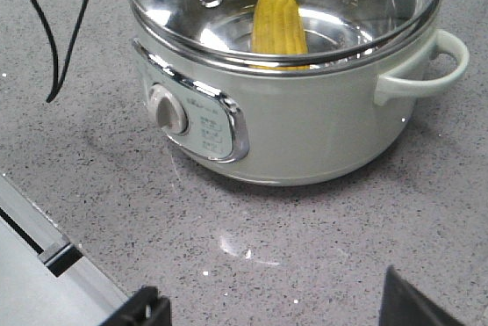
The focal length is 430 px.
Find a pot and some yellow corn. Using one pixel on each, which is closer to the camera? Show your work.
Pot: at (262, 119), depth ≈ 29.4 cm
Yellow corn: at (278, 32), depth ≈ 36.4 cm
Comparison: 29.4 < 36.4
Closer to the camera: pot
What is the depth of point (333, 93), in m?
0.281
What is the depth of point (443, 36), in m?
0.311
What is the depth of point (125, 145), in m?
0.419
